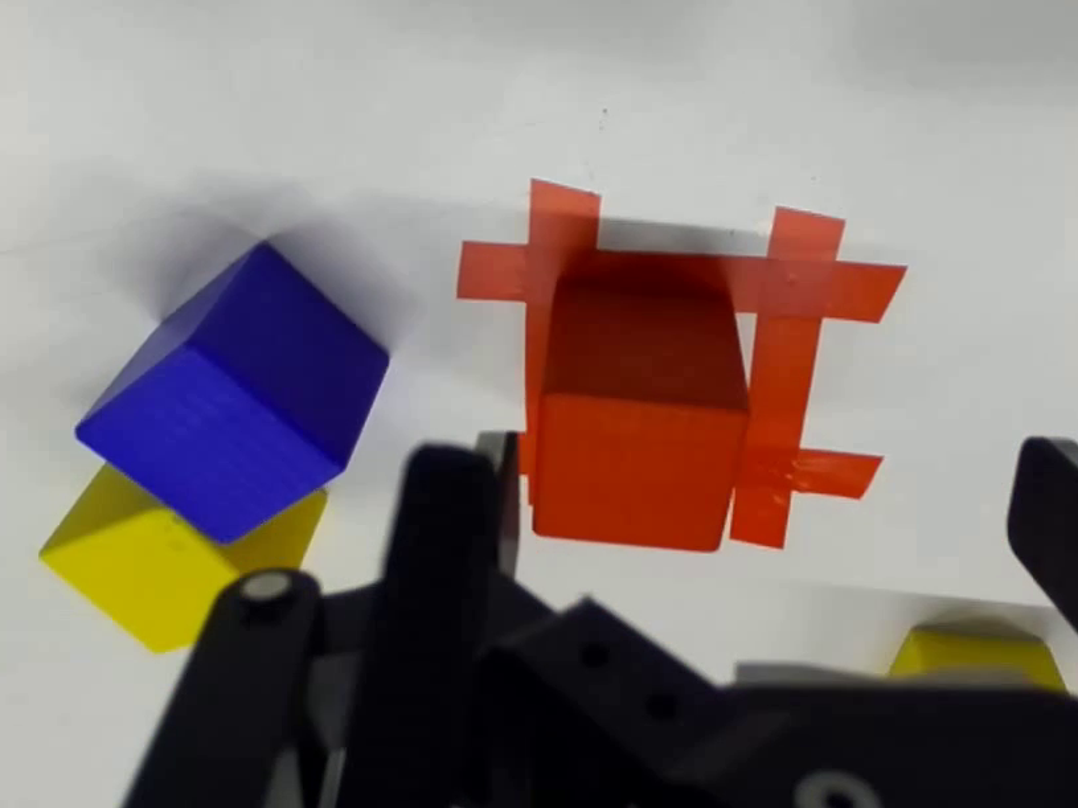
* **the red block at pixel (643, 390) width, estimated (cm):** 4.7
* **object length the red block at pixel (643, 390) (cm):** 7.5
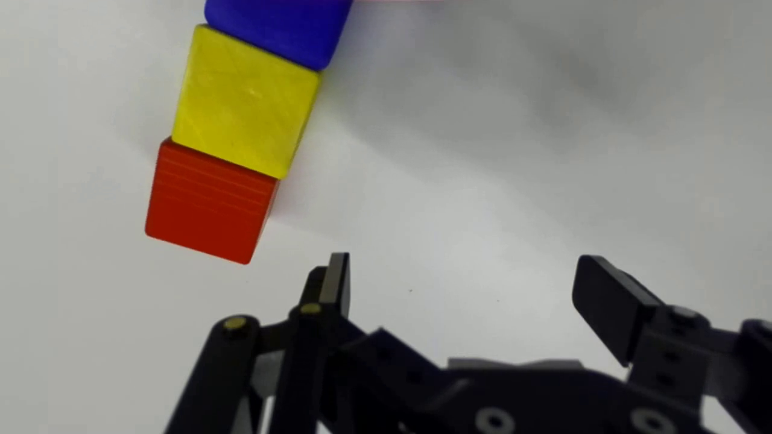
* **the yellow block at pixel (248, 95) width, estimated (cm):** 5.0
